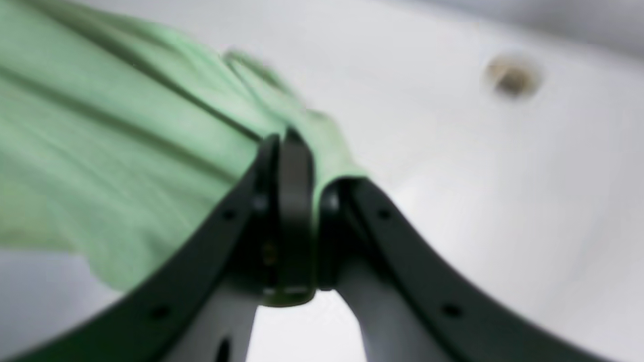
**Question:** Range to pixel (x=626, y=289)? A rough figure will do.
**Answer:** Pixel (x=626, y=289) sits about 38 centimetres away.

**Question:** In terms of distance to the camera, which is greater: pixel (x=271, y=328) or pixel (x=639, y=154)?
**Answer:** Probably pixel (x=639, y=154).

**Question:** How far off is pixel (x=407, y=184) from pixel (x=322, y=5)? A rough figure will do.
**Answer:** My estimate is 27 centimetres.

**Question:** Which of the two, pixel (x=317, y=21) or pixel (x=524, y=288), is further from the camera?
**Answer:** Probably pixel (x=317, y=21).

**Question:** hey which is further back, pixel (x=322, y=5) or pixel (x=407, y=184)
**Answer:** That's pixel (x=322, y=5).

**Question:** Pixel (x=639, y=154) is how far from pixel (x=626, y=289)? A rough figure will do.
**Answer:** Approximately 16 centimetres.

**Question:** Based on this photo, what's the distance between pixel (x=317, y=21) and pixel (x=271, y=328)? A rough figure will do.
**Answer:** About 37 centimetres apart.

